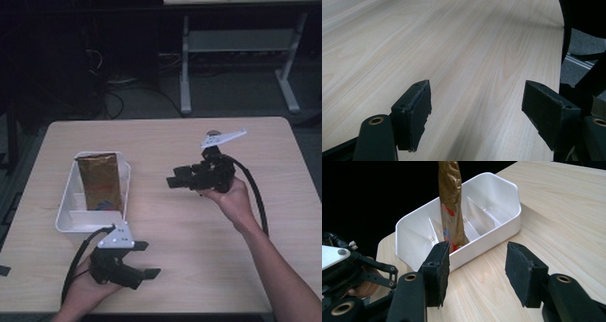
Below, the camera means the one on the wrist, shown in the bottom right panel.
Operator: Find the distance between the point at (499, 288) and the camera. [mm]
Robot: about 234 mm
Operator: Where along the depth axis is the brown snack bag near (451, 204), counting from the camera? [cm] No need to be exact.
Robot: about 24 cm
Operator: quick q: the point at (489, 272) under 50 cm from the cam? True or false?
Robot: true
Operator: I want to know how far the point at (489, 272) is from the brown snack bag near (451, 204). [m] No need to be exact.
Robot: about 0.13 m
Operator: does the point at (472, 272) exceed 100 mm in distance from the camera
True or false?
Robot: true
